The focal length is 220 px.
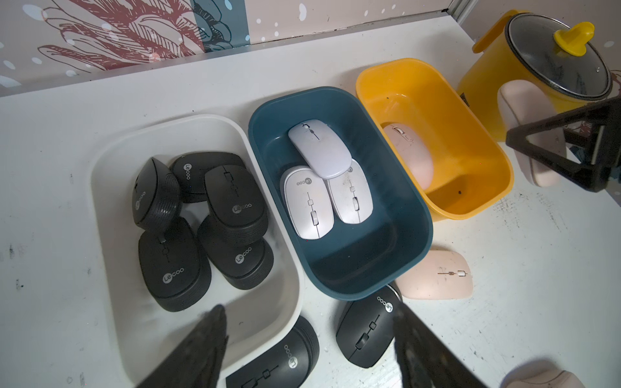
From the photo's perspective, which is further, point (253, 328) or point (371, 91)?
point (371, 91)

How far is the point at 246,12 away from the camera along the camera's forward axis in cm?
39.5

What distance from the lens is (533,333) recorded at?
296mm

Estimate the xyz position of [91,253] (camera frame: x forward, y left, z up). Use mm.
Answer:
(249, 250, -68)

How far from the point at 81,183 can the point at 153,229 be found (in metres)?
0.143

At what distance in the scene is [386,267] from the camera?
26.0 cm

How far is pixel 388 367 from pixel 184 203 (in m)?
0.311

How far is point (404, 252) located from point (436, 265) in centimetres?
5.3

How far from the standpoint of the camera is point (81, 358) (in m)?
0.216

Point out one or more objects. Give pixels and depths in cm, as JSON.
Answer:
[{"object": "white box", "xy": [111, 161], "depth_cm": 23.6}]

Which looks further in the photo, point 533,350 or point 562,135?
point 533,350

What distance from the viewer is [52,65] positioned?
33.2cm

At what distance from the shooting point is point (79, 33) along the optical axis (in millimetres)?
318

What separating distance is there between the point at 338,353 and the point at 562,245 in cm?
40.5

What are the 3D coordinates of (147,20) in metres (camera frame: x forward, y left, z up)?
(0.341, 0.253, 0.248)

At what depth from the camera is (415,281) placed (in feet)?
0.906

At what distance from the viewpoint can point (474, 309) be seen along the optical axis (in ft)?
0.972
